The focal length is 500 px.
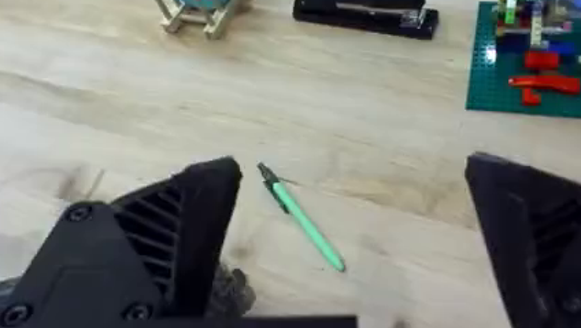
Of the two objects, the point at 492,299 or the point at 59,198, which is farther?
the point at 59,198

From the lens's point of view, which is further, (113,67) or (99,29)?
(99,29)

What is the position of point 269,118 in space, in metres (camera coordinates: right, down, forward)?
(-0.023, -0.051, 0.568)

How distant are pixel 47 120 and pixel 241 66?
0.829 ft

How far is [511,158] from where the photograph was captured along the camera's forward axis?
0.462 meters

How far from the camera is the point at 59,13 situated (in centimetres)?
77.7

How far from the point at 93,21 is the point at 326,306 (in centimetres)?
54.6

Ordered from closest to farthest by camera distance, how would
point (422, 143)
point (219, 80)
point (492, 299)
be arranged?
point (492, 299)
point (422, 143)
point (219, 80)

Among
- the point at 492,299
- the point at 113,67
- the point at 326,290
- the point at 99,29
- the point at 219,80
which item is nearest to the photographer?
the point at 492,299

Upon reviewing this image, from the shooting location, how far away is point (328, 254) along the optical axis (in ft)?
1.512

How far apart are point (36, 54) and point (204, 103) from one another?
0.971ft

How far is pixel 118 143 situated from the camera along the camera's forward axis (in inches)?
23.99

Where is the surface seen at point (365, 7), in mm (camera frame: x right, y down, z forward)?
(88, -185, 578)

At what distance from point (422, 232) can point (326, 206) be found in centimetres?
9.6

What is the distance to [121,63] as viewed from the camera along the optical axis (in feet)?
2.235

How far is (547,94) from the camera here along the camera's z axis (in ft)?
1.583

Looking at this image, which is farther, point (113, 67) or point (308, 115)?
point (113, 67)

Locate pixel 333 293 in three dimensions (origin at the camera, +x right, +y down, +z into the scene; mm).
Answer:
(39, 113, 449)

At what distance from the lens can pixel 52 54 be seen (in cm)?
72.8

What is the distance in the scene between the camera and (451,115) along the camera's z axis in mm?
505

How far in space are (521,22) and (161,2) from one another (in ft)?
1.478

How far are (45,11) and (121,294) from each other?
2.587 feet

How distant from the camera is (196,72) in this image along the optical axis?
0.638 m
